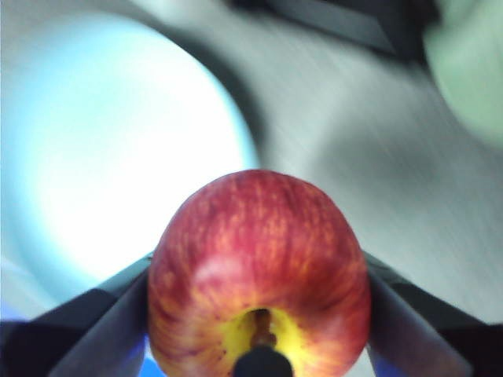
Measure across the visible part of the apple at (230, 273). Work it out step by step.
Real span ≈ 5.8 cm
Edges: (148, 273), (365, 273)
Span in pixels = 365 - 148 = 217 px
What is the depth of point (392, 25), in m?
0.199
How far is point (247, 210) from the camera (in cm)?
8.9
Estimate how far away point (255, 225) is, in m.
0.086
